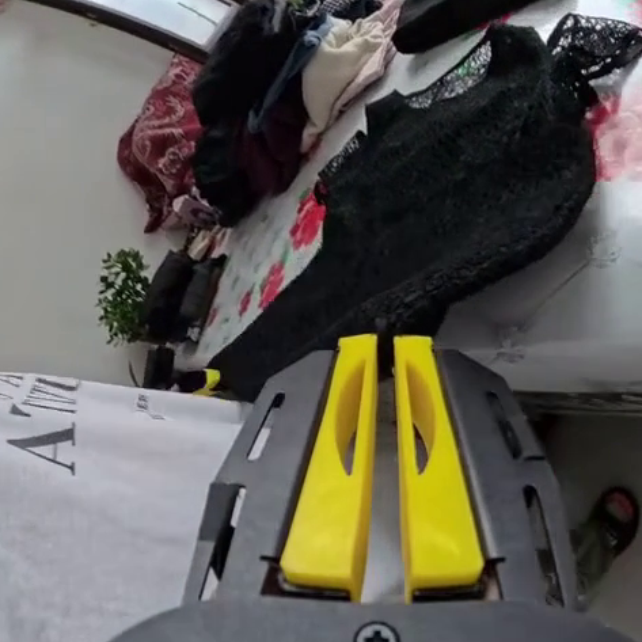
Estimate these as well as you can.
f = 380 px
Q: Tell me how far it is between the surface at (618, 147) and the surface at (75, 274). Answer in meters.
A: roughly 2.414 meters
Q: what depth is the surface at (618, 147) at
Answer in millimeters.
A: roughly 276 millimeters
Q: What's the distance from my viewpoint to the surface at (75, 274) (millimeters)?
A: roughly 1966 millimeters
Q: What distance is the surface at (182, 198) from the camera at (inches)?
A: roughly 77.8 inches
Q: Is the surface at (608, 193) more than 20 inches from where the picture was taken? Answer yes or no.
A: no
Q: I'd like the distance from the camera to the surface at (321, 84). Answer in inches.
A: roughly 34.2 inches
